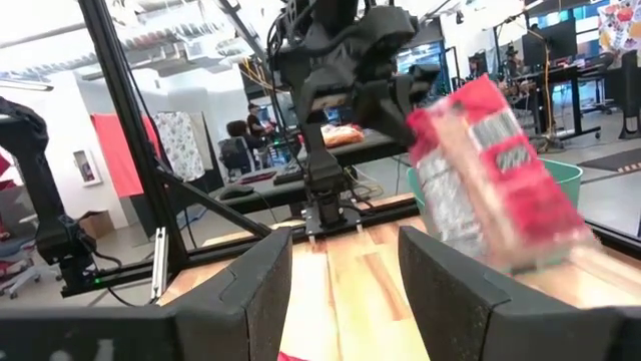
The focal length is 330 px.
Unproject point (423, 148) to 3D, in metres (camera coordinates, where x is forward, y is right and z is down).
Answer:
(0.328, 0.107, -0.033)

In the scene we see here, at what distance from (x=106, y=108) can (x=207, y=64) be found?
154.2 cm

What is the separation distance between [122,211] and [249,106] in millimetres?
2359

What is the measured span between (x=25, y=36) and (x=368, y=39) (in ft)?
16.760

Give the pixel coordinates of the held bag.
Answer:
(489, 171)

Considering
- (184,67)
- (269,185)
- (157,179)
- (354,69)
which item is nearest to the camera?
(354,69)

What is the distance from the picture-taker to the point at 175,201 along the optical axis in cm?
72.3

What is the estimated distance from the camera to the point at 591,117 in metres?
4.022

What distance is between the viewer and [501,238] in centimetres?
27.0

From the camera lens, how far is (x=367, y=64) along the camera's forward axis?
36.9cm

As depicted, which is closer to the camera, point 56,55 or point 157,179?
point 157,179

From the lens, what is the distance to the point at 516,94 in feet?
12.449

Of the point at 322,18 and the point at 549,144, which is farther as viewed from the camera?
the point at 549,144

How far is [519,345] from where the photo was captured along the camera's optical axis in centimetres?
5.2

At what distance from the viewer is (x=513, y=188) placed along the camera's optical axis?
270 millimetres

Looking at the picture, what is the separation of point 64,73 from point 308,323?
5.299m

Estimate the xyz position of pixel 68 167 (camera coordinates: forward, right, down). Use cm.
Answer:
(432.0, -335.4, -18.2)

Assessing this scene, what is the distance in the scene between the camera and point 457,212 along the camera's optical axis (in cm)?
29.6
